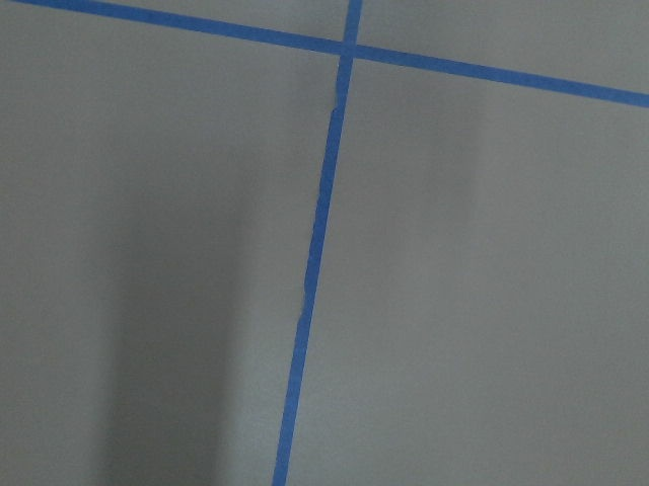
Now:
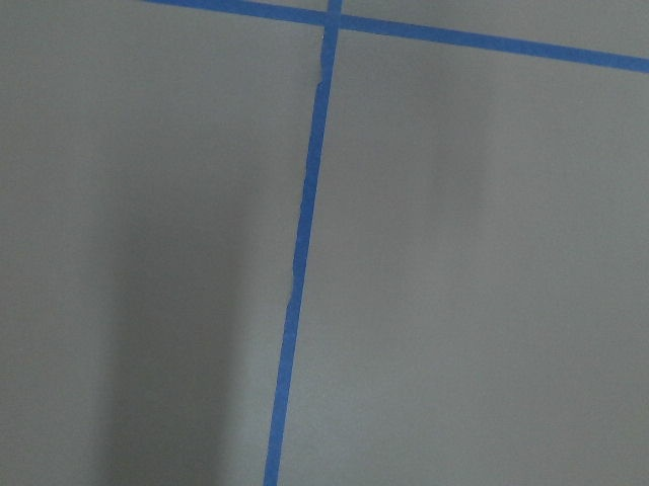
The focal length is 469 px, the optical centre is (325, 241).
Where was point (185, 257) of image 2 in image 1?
[201, 271]
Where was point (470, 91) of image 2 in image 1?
[476, 120]
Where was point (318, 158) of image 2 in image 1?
[331, 180]
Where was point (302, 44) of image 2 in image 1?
[319, 71]
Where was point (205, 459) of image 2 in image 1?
[215, 465]
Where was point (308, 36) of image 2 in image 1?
[324, 64]
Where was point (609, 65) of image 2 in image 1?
[609, 98]
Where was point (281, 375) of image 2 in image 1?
[290, 386]
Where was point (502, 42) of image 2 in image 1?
[508, 74]
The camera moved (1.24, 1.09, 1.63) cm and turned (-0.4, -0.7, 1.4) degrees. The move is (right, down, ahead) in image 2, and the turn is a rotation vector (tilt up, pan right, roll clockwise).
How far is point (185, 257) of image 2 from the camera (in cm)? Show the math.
In image 1: (201, 271)
Lens distortion: small
Corrected for the turn = (201, 271) rotated by (0.4, 0.7, -1.4) degrees = (208, 271)
Parallax in x = 208 - 185 = 23 px
Pixels from centre = 208 - 325 = -117 px
Depth = (focal length * move right - pixels from centre * move ahead) / parallax = (469 * 1.24 - (-117) * 1.63) / 23 = (581.56 - (-190.71)) / 23 = 772.27 / 23 = 33.6 cm
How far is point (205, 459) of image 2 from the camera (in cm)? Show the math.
In image 1: (215, 465)
Lens distortion: small
Corrected for the turn = (215, 465) rotated by (0.4, 0.7, -1.4) degrees = (227, 463)
Parallax in x = 227 - 205 = 22 px
Pixels from centre = 227 - 325 = -98 px
Depth = (focal length * move right - pixels from centre * move ahead) / parallax = (469 * 1.24 - (-98) * 1.63) / 22 = (581.56 - (-159.74)) / 22 = 741.3 / 22 = 33.7 cm
